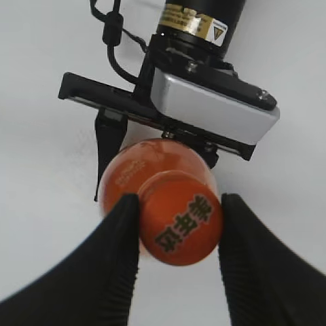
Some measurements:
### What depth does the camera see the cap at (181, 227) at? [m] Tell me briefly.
Looking through the camera, the cap at (181, 227) is about 0.11 m away.

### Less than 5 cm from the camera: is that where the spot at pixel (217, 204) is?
Nope

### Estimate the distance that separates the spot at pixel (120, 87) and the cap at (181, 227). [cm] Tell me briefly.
Going straight from the spot at pixel (120, 87) to the cap at (181, 227) covers 30 cm.

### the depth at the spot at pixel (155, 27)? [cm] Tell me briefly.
The spot at pixel (155, 27) is at a depth of 38 cm.

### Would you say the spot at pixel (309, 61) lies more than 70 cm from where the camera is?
Nope

